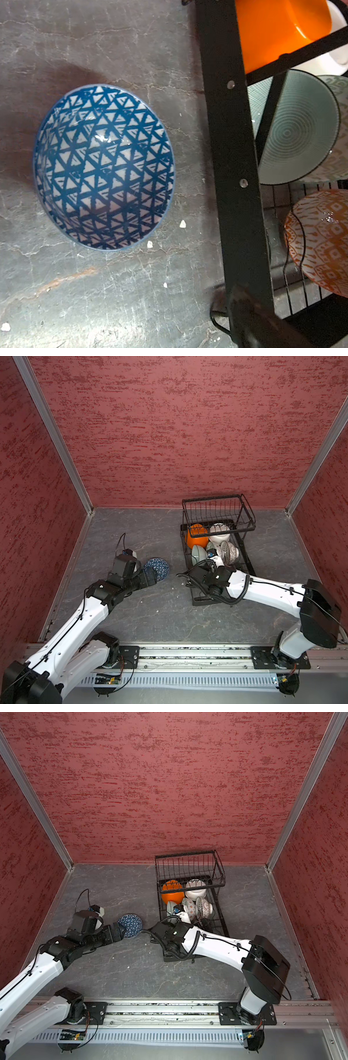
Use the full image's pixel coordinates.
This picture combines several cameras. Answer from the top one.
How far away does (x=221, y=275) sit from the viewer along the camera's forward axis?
1.031 ft

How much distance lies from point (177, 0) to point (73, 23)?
157mm

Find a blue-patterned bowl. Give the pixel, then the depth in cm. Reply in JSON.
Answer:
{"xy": [104, 168], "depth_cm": 21.7}

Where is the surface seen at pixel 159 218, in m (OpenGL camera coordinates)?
(-0.014, -0.033, -0.196)

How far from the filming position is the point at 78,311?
0.200m

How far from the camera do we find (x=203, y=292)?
0.293 m

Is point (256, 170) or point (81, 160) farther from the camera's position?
point (256, 170)

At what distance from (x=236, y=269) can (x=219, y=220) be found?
0.154 ft

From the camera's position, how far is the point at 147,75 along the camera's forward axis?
10.75 inches

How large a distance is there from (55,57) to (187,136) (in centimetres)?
17.1

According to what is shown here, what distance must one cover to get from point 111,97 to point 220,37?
15.4 centimetres

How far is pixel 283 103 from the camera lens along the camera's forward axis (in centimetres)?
28.7

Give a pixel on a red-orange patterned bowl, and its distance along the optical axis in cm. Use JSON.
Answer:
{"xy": [340, 243], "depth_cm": 38.8}

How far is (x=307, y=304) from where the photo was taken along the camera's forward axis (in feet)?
1.326

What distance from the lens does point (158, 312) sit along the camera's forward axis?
0.252m

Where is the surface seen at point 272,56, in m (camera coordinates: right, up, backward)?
(0.100, 0.119, -0.289)

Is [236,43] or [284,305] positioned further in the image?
[284,305]

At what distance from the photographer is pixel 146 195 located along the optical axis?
21.5cm

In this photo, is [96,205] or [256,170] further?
[256,170]
